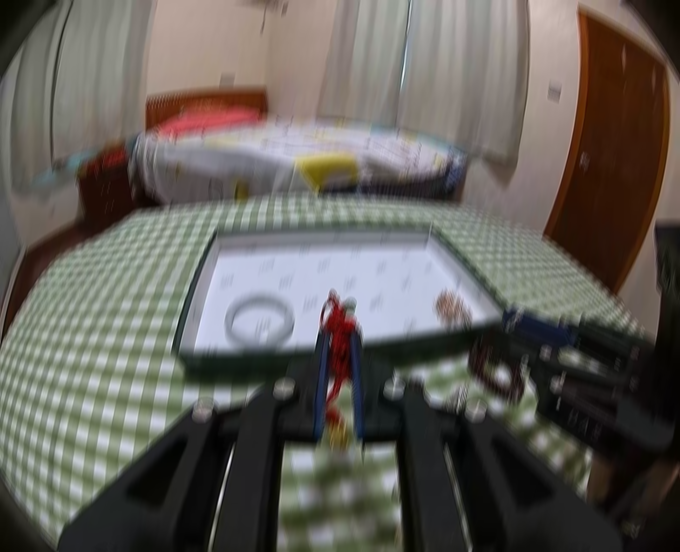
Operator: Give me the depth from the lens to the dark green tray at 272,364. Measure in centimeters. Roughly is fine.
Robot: 19 centimeters
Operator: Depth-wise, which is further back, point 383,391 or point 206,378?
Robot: point 206,378
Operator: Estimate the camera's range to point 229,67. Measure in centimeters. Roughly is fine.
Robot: 185 centimeters
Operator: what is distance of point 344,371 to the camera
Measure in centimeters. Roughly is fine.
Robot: 11 centimeters
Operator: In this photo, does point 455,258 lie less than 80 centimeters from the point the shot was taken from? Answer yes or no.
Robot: yes
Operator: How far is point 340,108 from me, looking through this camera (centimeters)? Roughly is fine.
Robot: 183 centimeters
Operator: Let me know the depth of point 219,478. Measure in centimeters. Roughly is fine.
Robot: 5 centimeters
